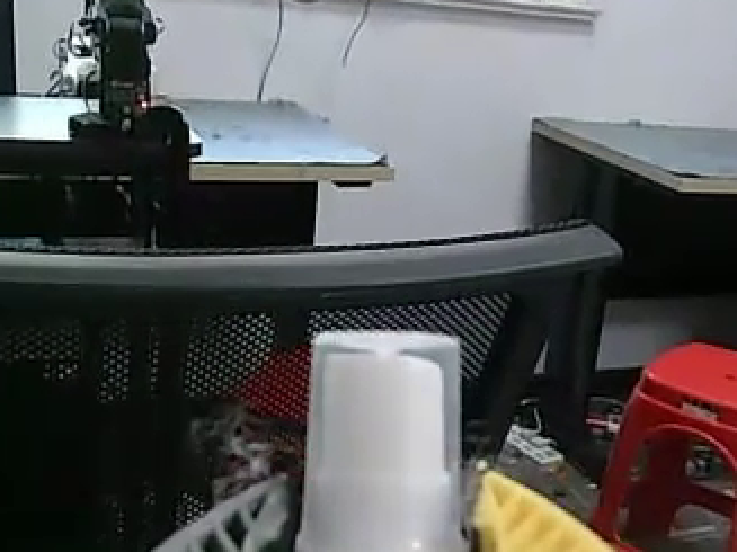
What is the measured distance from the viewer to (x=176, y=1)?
1838mm

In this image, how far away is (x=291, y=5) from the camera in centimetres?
190.9

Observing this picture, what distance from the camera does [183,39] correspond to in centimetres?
186.7

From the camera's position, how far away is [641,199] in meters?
2.027

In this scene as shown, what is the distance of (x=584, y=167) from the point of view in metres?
2.210

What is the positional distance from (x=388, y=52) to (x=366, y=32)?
0.203ft

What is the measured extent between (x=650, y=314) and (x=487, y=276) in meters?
1.796

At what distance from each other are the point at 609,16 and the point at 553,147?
287mm

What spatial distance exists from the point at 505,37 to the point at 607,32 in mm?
227

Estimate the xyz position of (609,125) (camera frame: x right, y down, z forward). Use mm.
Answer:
(507, -317, 2145)

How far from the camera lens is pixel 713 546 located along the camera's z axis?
4.987ft

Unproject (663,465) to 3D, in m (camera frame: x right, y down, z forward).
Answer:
(0.424, 0.272, 1.463)

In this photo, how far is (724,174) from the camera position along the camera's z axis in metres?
1.782

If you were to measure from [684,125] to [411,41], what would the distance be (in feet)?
2.177

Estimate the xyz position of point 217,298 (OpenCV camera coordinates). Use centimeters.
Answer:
(-6.1, 0.9, 41.3)

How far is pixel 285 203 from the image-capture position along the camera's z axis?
5.027 ft

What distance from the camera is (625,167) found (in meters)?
1.829
